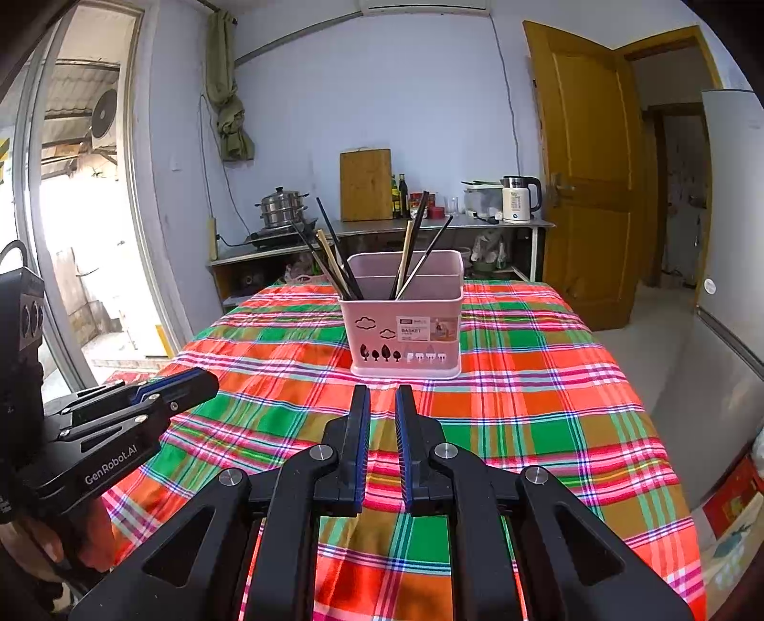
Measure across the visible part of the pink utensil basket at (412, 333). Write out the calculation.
True span: about 13.9 cm
Edge pixels: (342, 314), (460, 314)
Apparent span = 460 - 342 = 118 px
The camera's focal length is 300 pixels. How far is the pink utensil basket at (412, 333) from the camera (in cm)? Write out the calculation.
Depth = focal length * true span / apparent span = 300 * 13.9 / 118 = 35.3 cm
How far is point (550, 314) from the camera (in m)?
0.452
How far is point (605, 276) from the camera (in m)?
1.450
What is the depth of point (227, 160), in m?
1.503
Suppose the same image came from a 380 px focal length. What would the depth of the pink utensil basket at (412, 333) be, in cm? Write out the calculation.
Depth = focal length * true span / apparent span = 380 * 13.9 / 118 = 44.8 cm
